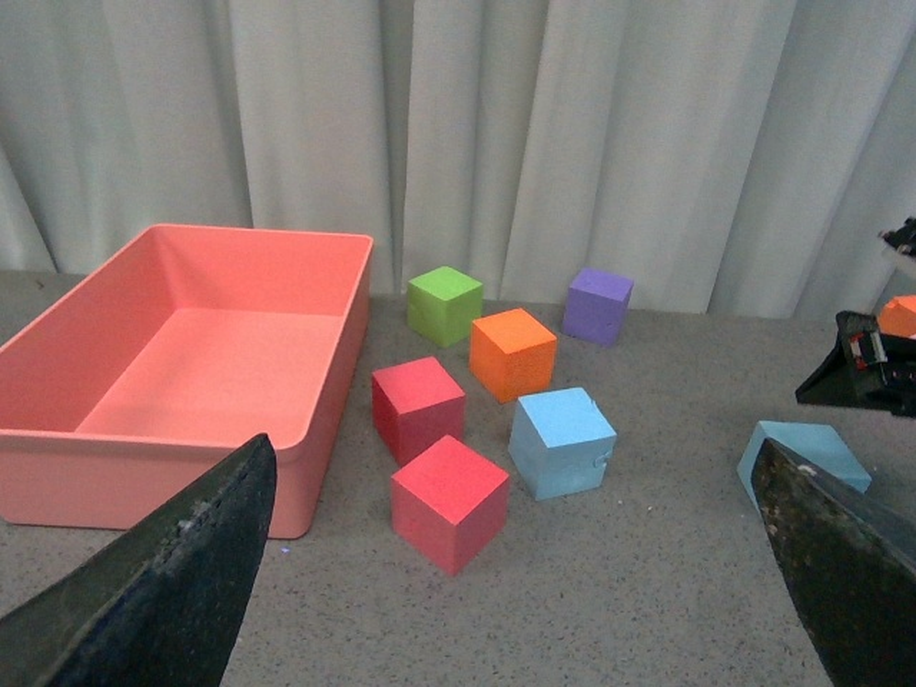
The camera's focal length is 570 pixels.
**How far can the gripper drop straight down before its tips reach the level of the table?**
about 27.3cm

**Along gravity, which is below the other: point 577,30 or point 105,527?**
point 105,527

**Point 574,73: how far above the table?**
about 27.4cm

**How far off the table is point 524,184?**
about 15.8cm

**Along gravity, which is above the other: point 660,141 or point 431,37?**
point 431,37

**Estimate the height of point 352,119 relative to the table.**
about 21.3cm

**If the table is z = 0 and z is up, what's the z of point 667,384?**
about 0.0cm

